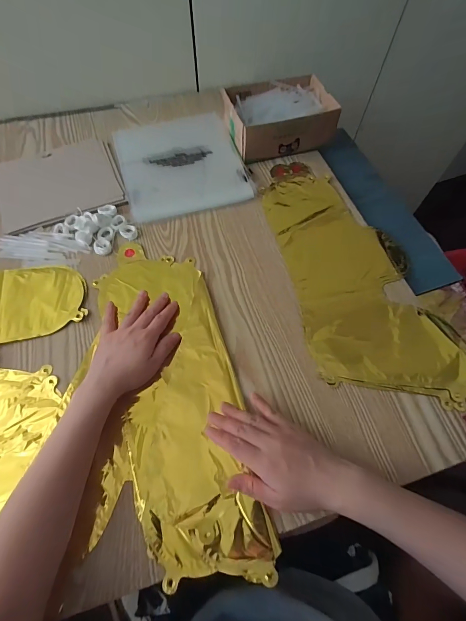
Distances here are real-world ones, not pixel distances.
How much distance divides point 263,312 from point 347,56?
2.732 ft

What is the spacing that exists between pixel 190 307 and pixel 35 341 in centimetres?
21.2

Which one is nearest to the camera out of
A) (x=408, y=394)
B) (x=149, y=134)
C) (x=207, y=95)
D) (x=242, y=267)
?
(x=408, y=394)

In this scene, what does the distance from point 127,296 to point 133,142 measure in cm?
32.3

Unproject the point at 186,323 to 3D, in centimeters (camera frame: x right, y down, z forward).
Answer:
(-6.4, 1.8, 42.7)

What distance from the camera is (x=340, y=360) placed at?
1.339 feet

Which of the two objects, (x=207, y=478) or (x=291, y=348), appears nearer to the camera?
(x=207, y=478)

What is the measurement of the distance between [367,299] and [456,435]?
0.643ft

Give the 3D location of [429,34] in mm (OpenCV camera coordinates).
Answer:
(792, -1111, 1250)

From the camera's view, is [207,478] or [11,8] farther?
[11,8]

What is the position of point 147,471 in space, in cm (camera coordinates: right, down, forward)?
(-9.6, 18.1, 34.9)

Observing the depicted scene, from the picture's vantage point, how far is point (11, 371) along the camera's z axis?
0.40m

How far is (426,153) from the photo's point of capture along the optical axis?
135.4 cm

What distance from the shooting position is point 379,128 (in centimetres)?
155.4

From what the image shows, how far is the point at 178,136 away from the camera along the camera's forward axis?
60.0 cm

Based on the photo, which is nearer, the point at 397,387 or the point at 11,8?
the point at 397,387

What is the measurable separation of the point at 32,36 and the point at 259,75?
552 mm

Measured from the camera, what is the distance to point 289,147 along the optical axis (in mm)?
577

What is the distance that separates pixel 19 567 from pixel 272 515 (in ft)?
0.76

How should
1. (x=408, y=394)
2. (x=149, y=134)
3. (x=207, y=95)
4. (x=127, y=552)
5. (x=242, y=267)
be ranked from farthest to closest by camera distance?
1. (x=207, y=95)
2. (x=149, y=134)
3. (x=242, y=267)
4. (x=408, y=394)
5. (x=127, y=552)

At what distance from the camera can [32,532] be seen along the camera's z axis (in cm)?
28.1

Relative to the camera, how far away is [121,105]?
26.50 inches

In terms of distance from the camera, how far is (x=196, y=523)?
0.32 metres
